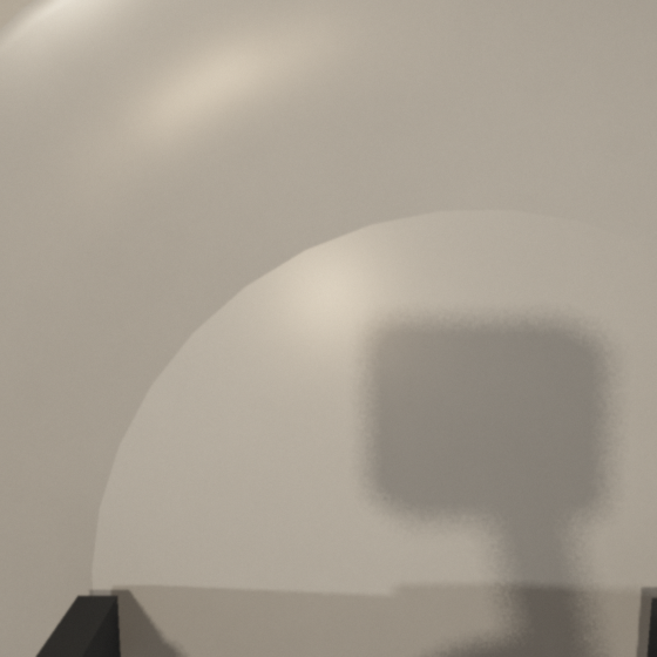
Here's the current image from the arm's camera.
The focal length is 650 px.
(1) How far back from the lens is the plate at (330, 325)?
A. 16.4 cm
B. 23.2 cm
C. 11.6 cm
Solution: C
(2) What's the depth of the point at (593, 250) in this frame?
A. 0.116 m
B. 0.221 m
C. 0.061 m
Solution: A
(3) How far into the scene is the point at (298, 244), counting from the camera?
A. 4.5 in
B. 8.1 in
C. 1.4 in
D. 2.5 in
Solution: A
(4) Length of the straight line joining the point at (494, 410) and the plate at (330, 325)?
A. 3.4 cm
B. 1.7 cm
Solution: A
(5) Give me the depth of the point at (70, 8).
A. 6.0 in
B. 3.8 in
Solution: B
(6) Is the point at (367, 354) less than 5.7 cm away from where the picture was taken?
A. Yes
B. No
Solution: B
